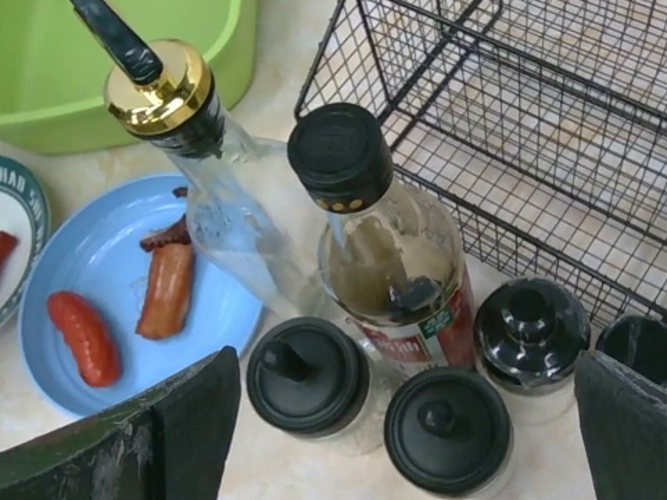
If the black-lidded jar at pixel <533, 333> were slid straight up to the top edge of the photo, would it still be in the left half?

no

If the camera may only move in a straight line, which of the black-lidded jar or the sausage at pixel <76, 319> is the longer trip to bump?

the sausage

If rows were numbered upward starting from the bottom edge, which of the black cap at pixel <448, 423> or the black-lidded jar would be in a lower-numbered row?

the black cap

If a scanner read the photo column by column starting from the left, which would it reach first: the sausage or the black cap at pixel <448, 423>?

the sausage

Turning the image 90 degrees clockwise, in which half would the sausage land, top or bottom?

top

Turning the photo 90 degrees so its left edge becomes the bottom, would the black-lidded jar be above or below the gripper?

above

